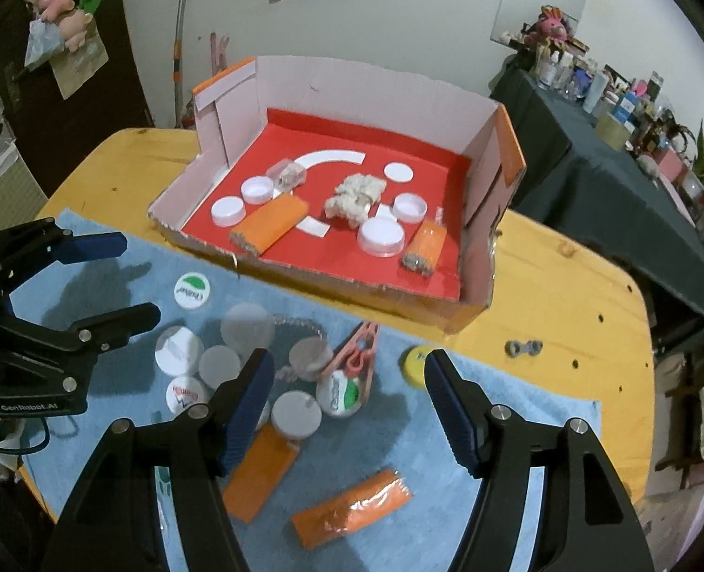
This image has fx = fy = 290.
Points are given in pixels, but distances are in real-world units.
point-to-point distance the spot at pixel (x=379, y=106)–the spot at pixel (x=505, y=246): 19 cm
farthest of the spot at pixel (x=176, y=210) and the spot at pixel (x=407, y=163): the spot at pixel (x=407, y=163)
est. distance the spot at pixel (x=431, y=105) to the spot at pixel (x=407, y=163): 7 cm
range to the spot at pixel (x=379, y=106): 26 cm
